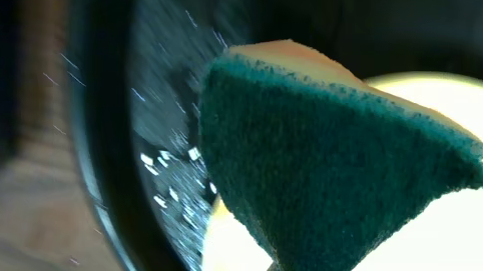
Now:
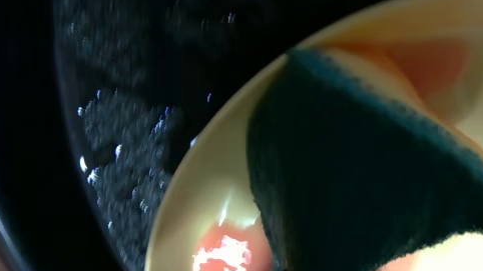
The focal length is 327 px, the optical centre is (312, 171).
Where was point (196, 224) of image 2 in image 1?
[217, 201]
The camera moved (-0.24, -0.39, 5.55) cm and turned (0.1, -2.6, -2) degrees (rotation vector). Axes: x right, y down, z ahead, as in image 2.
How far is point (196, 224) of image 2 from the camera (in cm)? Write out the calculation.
Same point in image 1: (217, 201)
Lens distortion: small
Without the rotation = (217, 201) rotated by (-0.1, 2.6, 2) degrees = (232, 198)
Disparity in x = 232 - 196 = 36 px
Pixels from centre = 232 - 312 = -80 px
Depth = (focal length * move right - pixels from centre * move ahead) / disparity = (327 * (-0.24) - (-80) * 5.55) / 36 = (-78.48 - (-444)) / 36 = 365.52 / 36 = 10.2 cm
